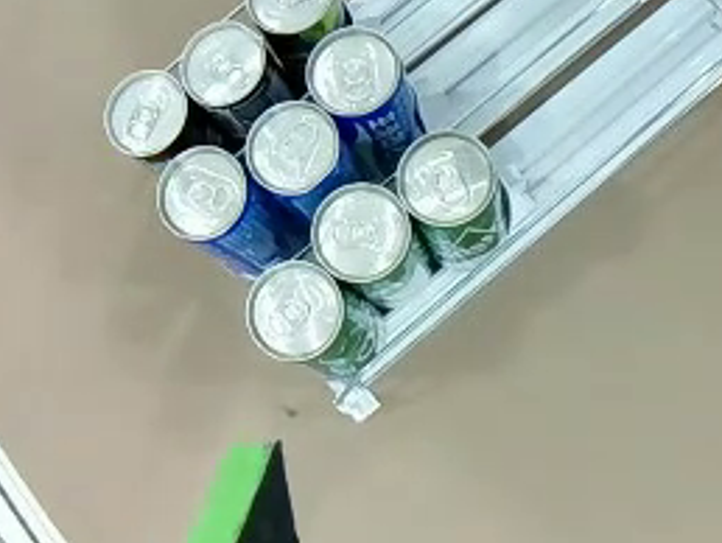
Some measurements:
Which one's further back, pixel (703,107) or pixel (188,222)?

Of pixel (703,107) and pixel (188,222), the one farther from the camera is pixel (703,107).

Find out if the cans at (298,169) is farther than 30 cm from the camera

Yep

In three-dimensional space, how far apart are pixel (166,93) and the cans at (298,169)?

The straight-line distance between pixel (166,93) and the cans at (298,169) is 10.1 cm.

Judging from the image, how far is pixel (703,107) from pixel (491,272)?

Going straight from pixel (703,107) to pixel (491,272) covers 18.2 cm.

